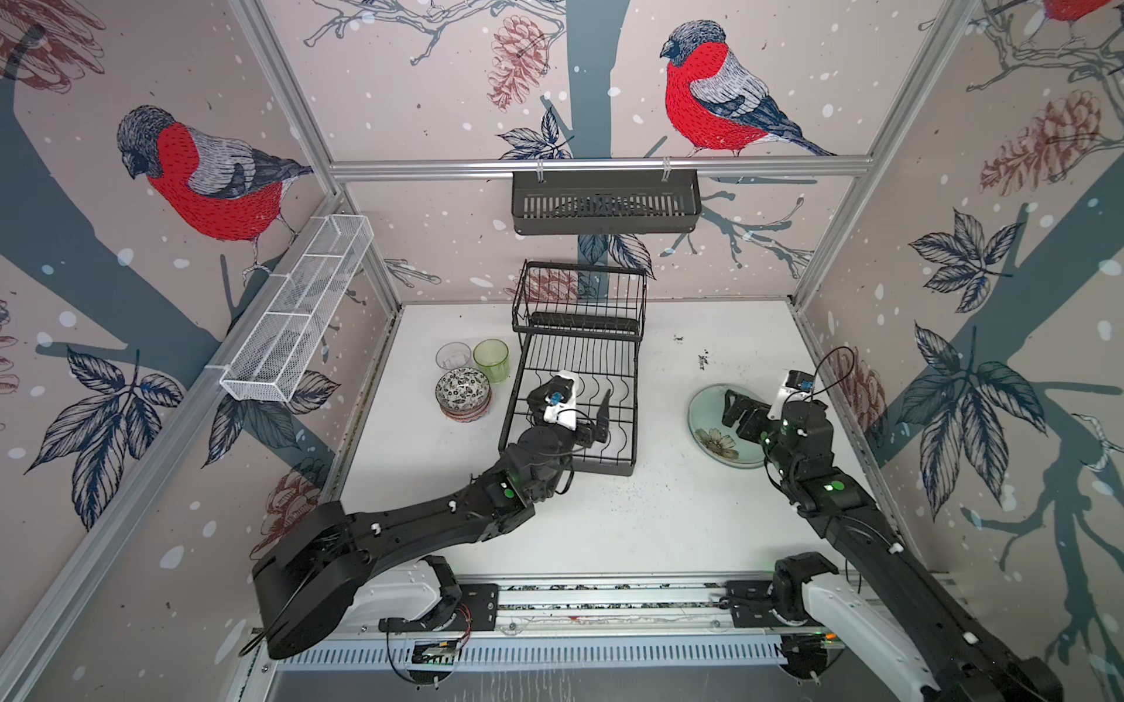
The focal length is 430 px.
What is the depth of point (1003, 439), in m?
0.663
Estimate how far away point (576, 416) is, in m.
0.967
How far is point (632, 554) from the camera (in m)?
0.808
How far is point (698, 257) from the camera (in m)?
1.172
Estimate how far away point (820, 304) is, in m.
1.198
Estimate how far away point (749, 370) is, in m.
1.079
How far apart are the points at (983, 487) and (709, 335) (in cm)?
60.2
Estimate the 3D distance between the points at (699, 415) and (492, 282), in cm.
67.7
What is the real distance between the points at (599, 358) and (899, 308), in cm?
65.0
